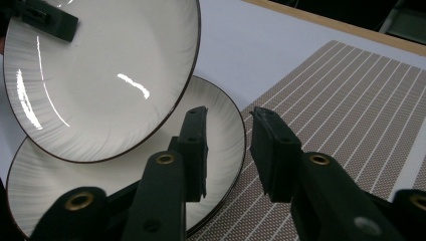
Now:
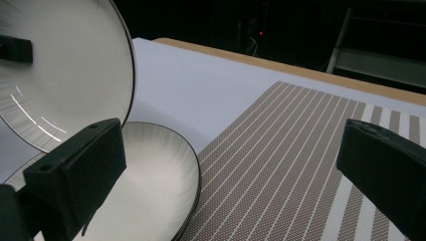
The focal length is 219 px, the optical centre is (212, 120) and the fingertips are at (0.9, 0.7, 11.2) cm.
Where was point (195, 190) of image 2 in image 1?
[239, 149]
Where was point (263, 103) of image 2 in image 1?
[314, 65]
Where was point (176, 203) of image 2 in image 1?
[217, 160]
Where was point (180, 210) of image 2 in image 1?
[224, 168]
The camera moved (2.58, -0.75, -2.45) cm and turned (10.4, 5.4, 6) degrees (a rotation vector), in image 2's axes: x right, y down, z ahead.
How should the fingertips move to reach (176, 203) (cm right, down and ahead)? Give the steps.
Same point in image 1: (217, 160)
Lens distortion: small
Corrected for the turn = (217, 160) rotated by (-10.4, -5.4, -6) degrees = (203, 203)
Shift in x = 203 - 176 = 27 px
Pixels from centre = 203 - 212 = -9 px
Depth = (focal length · move right - pixels from centre · move ahead) / shift = (219 · 2.58 - (-9) · (-2.45)) / 27 = (565.02 - 22.05) / 27 = 542.97 / 27 = 20.1 cm
Right of the camera = (x - centre x) · depth / focal length = (176 - 212) · 20.1 / 219 = -3.3 cm
Down from the camera = (y - centre y) · depth / focal length = (203 - 120) · 20.1 / 219 = 7.6 cm
Offset = (right, down, depth) - fingertips = (-3.3, 7.6, 20.1) - (0.9, 0.7, 11.2) = (-4.2, 6.9, 8.9) cm
Between the fingers? no
